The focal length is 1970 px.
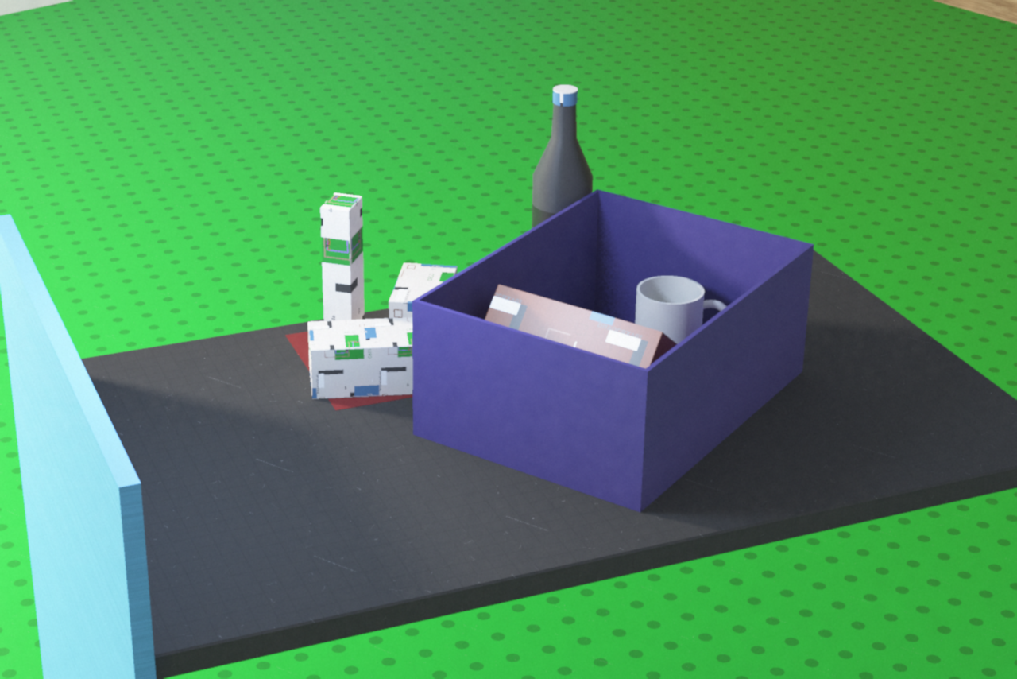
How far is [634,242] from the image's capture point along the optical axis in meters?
2.482

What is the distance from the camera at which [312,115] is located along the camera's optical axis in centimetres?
509.8

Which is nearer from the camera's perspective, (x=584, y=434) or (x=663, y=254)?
(x=584, y=434)

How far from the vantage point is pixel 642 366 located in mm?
2167

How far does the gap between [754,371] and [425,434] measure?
38.8cm

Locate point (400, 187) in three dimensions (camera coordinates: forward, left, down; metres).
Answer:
(4.669, 0.257, -0.360)

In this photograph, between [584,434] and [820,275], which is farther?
[820,275]

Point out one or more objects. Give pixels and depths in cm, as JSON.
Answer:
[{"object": "box", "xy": [342, 258], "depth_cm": 236.7}]

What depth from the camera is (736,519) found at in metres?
2.110

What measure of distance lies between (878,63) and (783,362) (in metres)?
3.362

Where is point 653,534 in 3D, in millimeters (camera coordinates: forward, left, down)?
(2080, -153, 206)

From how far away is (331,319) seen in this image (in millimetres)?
2408

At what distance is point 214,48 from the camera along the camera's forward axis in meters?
5.580

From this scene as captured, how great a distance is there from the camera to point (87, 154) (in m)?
4.828

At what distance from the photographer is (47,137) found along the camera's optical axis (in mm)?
4931

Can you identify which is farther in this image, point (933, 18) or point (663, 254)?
point (933, 18)

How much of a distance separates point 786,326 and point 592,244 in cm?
29.8

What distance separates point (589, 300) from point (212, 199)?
2208 mm
